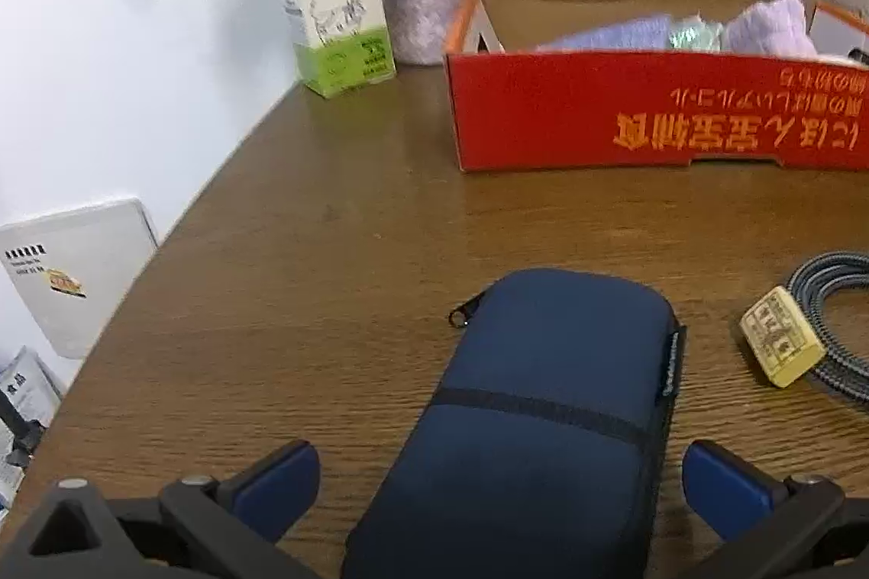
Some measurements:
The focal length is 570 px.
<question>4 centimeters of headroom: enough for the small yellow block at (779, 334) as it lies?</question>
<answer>yes</answer>
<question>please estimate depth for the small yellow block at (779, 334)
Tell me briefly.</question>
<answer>18.4 centimeters.</answer>
